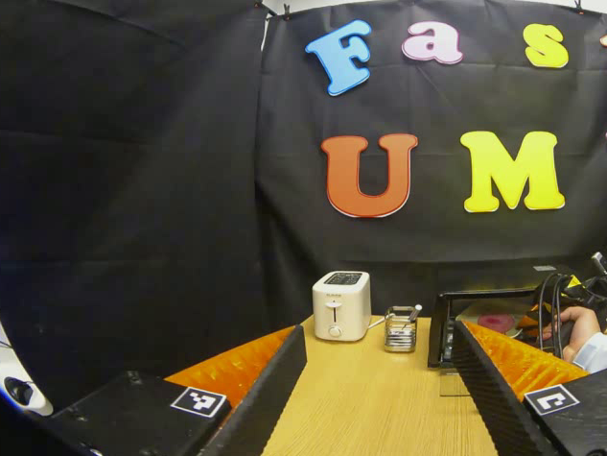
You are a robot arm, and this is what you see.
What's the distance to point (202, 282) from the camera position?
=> 84.8 centimetres
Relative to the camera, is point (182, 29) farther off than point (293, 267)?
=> no
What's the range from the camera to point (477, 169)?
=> 78.8 centimetres
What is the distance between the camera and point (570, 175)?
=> 66.0 centimetres
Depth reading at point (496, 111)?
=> 76.7 centimetres
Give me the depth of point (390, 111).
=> 89.7 centimetres
